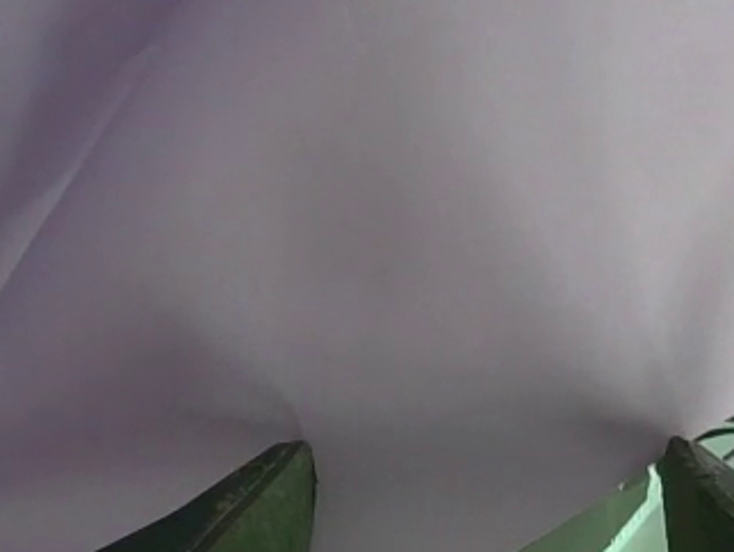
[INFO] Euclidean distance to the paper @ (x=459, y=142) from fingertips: 5 centimeters
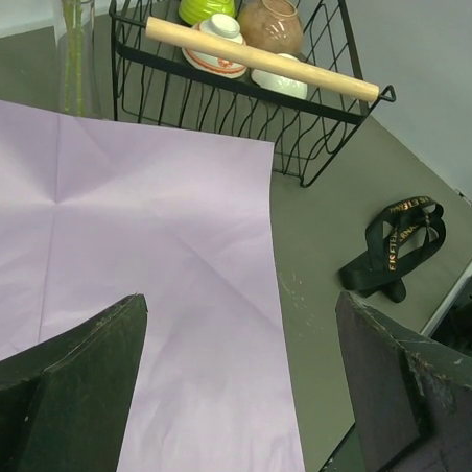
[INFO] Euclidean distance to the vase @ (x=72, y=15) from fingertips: 35 centimeters
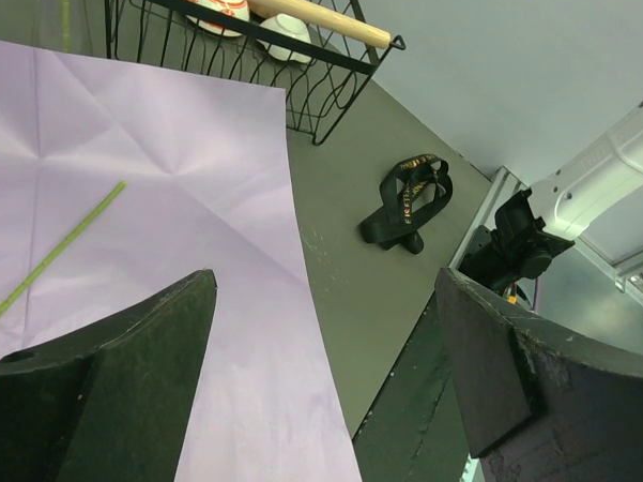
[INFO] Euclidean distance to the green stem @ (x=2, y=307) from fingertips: 32 centimeters
